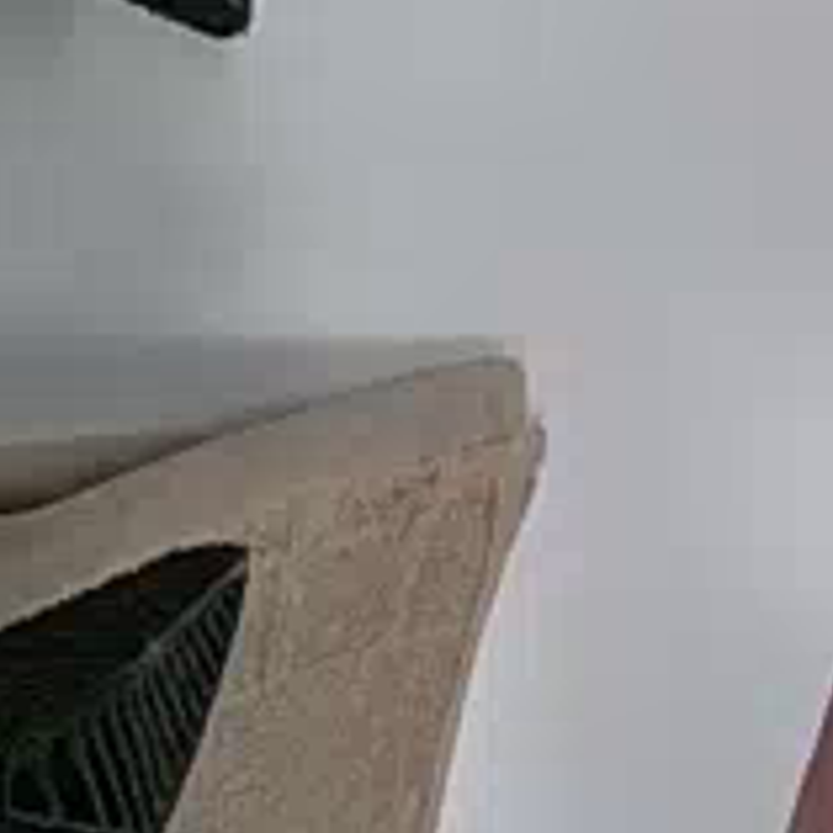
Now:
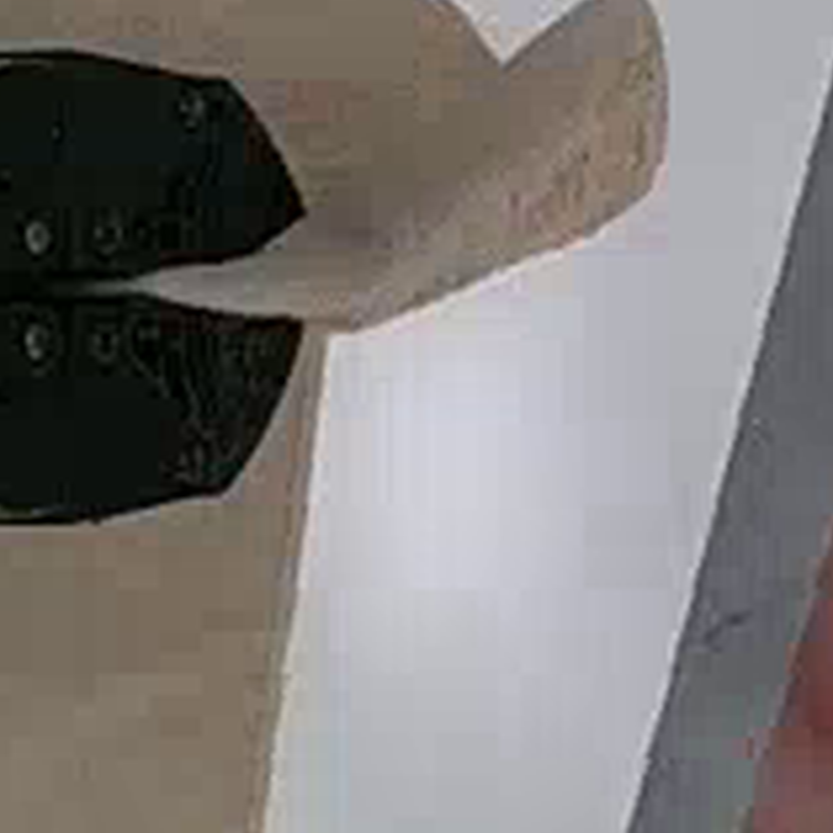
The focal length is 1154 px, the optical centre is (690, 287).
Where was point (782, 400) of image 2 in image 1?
hidden
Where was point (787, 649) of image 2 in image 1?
out of view
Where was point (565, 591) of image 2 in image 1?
out of view
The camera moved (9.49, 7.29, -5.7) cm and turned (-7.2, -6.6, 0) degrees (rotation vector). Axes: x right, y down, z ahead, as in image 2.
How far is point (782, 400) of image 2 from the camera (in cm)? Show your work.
Match in image 1: hidden, so can't triangulate
Depth by eye ≈ 250.4 cm
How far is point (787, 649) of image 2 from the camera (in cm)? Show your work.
Match in image 1: out of view, so can't triangulate
Depth by eye ≈ 302.4 cm
